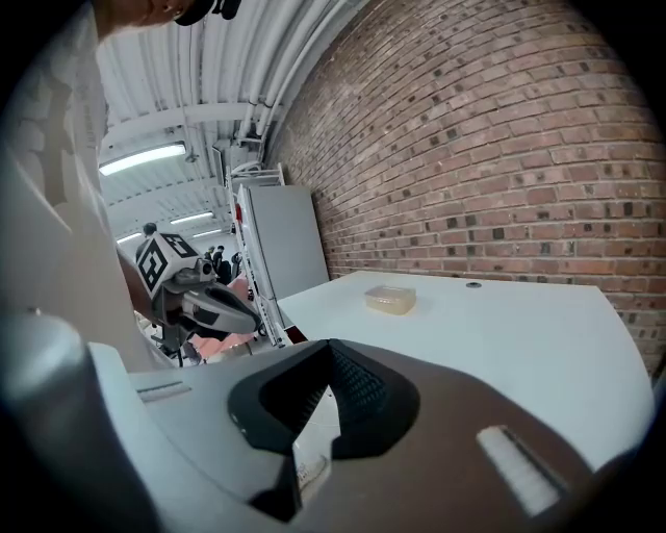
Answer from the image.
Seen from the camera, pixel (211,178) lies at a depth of 249.7 cm.
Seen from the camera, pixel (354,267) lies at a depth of 114.5 cm.
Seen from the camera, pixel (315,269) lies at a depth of 128.9 cm.
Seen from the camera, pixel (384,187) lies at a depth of 76.6 cm.
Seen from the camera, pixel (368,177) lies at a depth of 82.4 cm.
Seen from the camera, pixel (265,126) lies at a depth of 143.3 cm.
